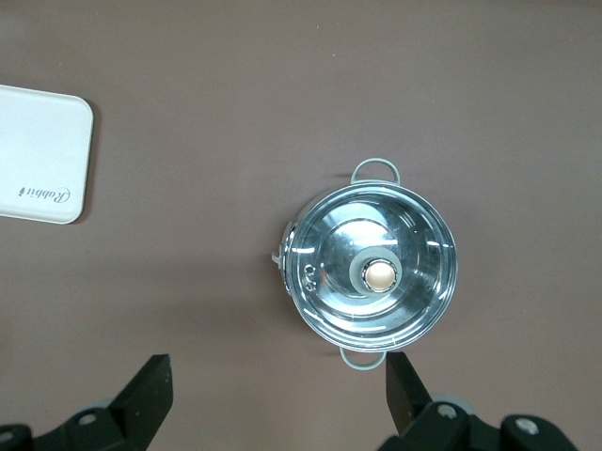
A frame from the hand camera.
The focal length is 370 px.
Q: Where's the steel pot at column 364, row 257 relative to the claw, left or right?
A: right
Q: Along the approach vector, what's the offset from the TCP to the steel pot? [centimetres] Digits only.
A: 31.3
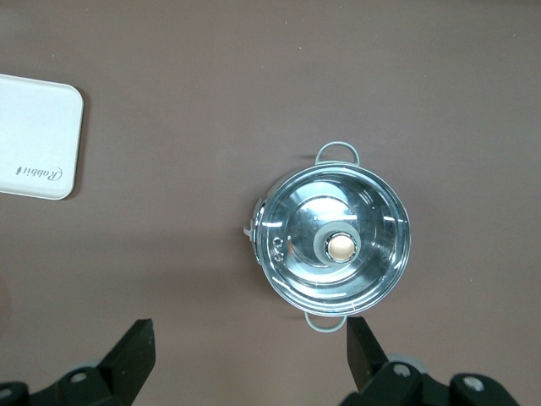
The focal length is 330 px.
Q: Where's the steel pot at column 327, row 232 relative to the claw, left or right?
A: right
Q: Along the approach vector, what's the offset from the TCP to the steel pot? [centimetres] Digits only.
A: 31.1
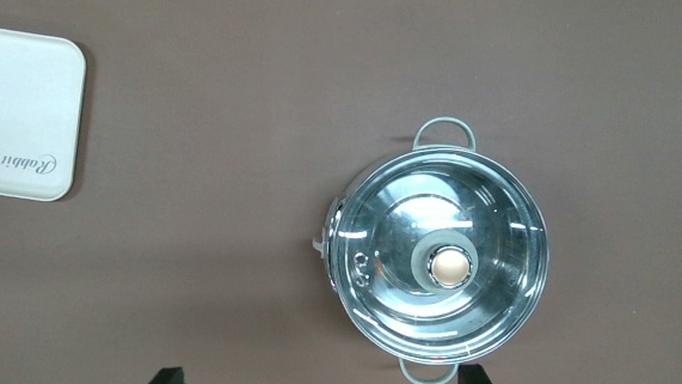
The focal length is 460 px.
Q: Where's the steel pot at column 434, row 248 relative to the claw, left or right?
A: right
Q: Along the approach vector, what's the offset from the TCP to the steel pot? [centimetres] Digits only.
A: 30.7
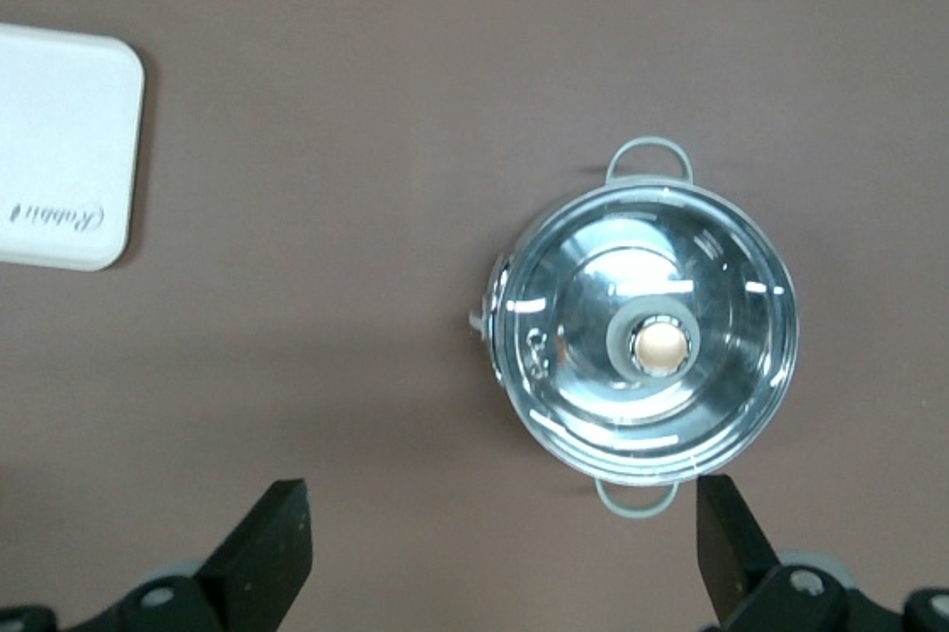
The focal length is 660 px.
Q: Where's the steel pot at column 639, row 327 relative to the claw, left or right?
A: right
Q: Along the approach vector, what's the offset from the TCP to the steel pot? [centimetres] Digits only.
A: 30.8
